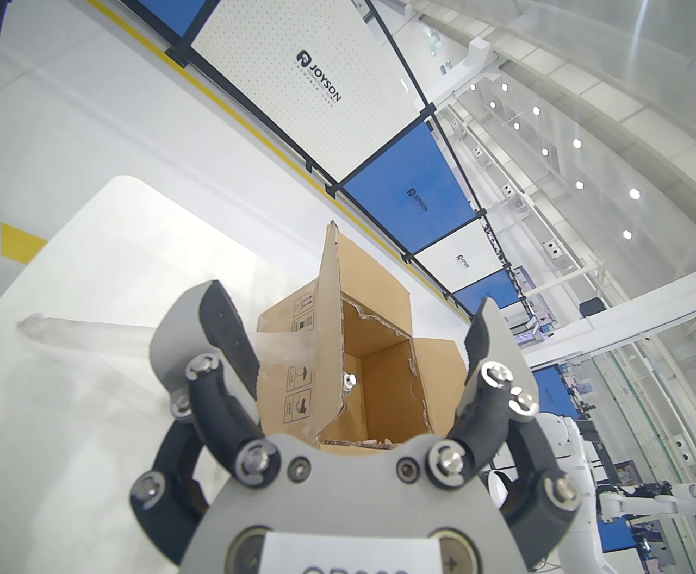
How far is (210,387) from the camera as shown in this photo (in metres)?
0.074

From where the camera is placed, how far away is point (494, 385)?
0.079 meters

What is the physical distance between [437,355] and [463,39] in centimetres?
739.0

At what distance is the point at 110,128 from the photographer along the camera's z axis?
105.1 cm

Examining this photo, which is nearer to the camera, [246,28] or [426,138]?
[246,28]

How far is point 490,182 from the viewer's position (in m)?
5.758

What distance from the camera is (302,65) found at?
5.780ft

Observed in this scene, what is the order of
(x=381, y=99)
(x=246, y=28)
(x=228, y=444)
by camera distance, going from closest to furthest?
(x=228, y=444), (x=246, y=28), (x=381, y=99)

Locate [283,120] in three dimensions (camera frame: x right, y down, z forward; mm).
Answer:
(-568, -1338, 2046)

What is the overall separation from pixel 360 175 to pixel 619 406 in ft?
22.249

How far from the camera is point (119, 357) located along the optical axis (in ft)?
0.975

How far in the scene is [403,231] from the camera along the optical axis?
3.164 meters

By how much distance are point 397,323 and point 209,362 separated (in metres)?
0.512

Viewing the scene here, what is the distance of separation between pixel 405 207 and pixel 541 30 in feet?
16.097

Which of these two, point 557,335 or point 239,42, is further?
point 557,335

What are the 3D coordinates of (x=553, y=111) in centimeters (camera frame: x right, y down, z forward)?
(408.5, -360.2, 497.1)

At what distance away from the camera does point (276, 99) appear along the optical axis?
6.289ft

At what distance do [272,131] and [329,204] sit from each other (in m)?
0.774

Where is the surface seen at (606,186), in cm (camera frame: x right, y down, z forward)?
(490.5, -195.5, 470.5)

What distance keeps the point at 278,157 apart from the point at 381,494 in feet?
7.913

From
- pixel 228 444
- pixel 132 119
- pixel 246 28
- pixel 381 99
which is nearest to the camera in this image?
pixel 228 444

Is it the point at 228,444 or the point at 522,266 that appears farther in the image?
the point at 522,266

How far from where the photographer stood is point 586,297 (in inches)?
204.71
